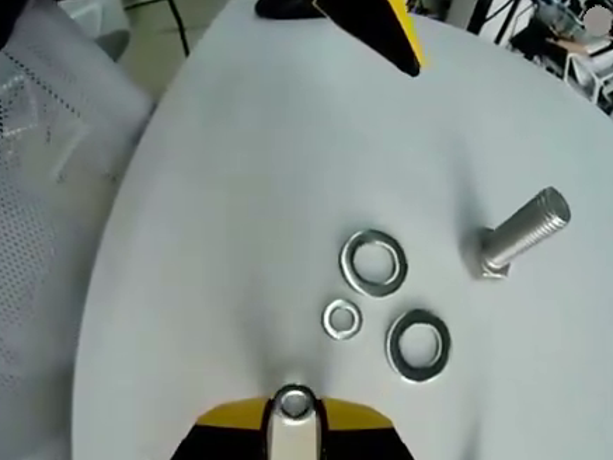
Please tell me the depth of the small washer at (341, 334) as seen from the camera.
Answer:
Somewhere near 13.4 centimetres.
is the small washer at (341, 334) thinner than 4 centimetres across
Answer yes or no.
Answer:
yes
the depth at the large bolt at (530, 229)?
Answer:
Roughly 9.7 centimetres.
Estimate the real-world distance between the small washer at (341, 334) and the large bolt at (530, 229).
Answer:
It's about 10.3 centimetres.
